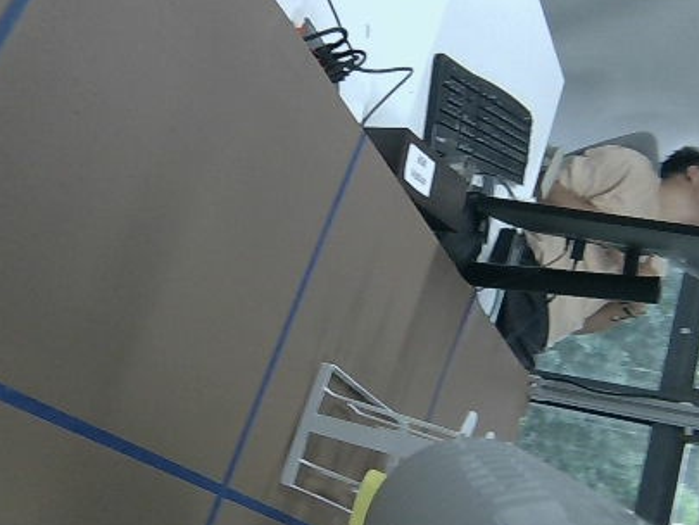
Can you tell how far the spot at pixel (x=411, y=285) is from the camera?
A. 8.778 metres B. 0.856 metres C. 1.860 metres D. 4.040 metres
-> B
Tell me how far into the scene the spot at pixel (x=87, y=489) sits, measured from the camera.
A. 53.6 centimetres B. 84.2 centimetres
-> A
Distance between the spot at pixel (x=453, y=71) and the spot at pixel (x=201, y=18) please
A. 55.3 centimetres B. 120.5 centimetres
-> A
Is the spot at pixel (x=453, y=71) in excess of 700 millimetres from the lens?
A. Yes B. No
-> A
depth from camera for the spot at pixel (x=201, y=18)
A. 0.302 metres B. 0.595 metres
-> B
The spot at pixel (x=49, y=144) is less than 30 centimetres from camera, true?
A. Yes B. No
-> B
